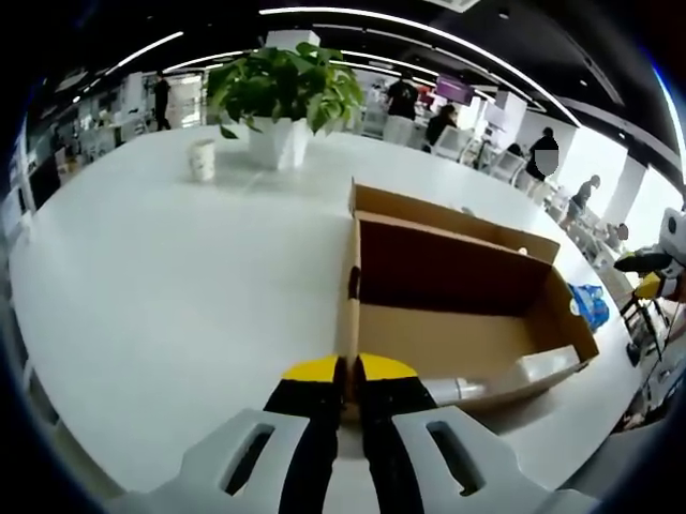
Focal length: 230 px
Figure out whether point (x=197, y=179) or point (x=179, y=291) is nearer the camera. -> point (x=179, y=291)
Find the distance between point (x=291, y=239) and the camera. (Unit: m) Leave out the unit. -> 0.306
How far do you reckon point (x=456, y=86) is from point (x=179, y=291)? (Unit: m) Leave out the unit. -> 3.614
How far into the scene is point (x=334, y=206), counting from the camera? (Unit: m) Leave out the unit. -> 0.395
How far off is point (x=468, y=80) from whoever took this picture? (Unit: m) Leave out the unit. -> 4.295
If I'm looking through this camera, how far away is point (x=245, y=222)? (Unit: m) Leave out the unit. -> 0.318
